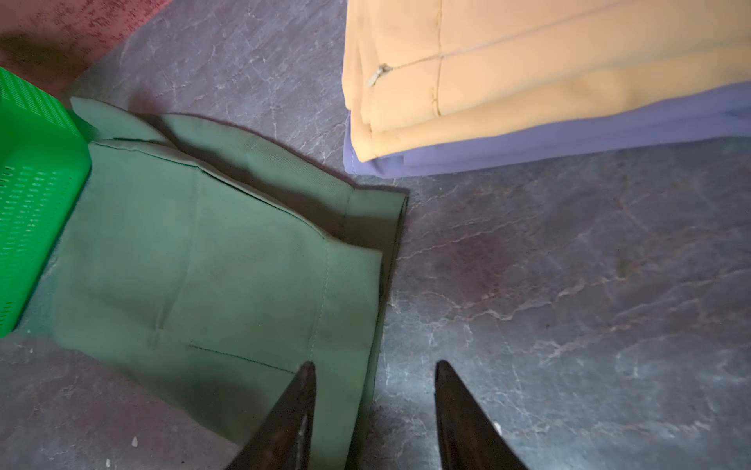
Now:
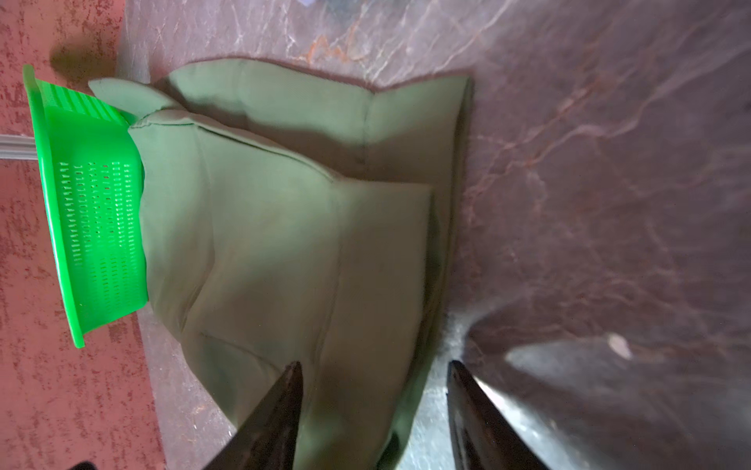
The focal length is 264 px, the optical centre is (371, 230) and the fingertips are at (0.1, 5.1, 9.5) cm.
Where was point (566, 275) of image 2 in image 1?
[477, 385]
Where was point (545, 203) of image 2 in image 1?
[471, 343]
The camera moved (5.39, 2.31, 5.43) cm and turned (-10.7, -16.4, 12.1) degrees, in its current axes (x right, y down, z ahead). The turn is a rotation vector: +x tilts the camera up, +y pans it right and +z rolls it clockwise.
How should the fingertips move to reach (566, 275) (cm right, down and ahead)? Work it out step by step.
Match in image 1: (477, 385)
Lens distortion: small, but non-square pixels can throw off triangulation
Estimated depth: about 7.7 cm
Right of the camera = (x - centre x) * depth / focal length = (566 - 371) * 7.7 / 264 = 5.7 cm
Down from the camera = (y - centre y) * depth / focal length = (275 - 230) * 7.7 / 264 = 1.3 cm
From the fingertips = (right, down, depth) - fingertips = (5.7, 1.3, 7.7) - (0.1, 5.1, 9.5) = (5.6, -3.8, -1.8) cm
Between the fingers? no
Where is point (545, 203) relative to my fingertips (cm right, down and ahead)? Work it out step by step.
Match in image 1: (471, 343)
Lens distortion: small, but non-square pixels can throw off triangulation
Estimated depth: about 7.9 cm
Right of the camera = (x - centre x) * depth / focal length = (545 - 371) * 7.9 / 264 = 5.2 cm
Down from the camera = (y - centre y) * depth / focal length = (203 - 230) * 7.9 / 264 = -0.8 cm
From the fingertips = (right, down, depth) - fingertips = (5.2, -0.8, 7.9) - (0.1, 5.1, 9.5) = (5.1, -5.9, -1.6) cm
Between the fingers? no
